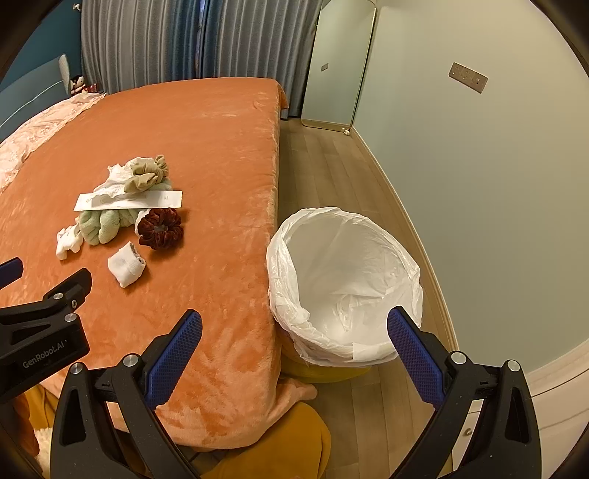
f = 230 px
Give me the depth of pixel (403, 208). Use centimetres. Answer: approx. 120.7 cm
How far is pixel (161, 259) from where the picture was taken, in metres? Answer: approx. 0.319 m
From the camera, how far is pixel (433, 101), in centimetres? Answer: approx. 84.5 cm
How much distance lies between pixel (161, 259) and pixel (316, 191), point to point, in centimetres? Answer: approx. 104.7 cm
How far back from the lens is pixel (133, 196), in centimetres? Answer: approx. 32.0 cm
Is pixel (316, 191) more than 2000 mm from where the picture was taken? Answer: nope
